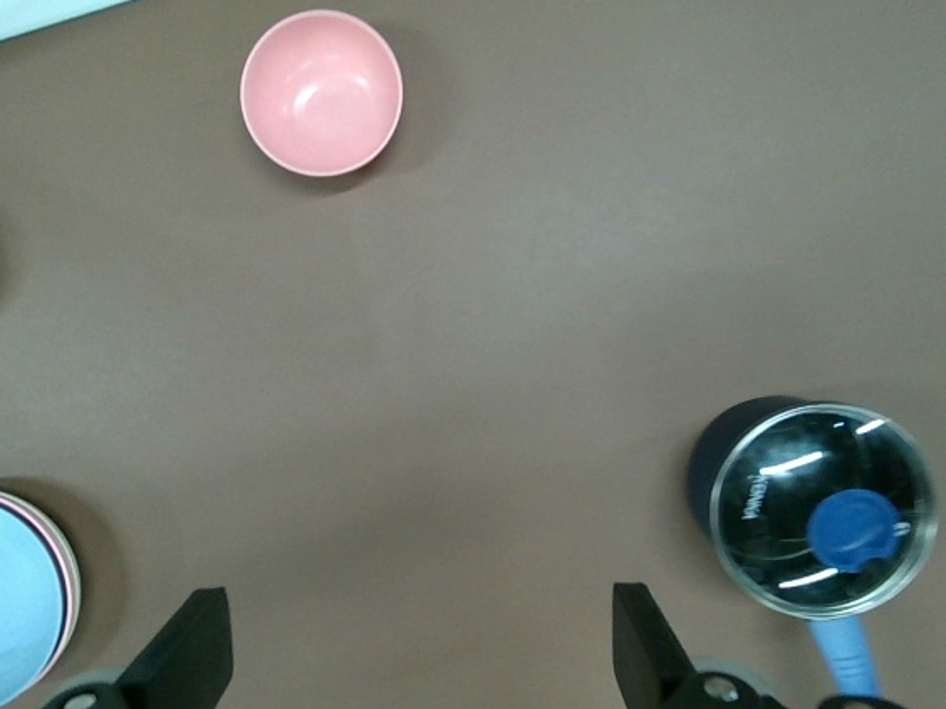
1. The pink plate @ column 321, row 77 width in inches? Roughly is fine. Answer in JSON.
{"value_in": 5}
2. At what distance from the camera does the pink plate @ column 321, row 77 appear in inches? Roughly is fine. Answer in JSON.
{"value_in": 23}
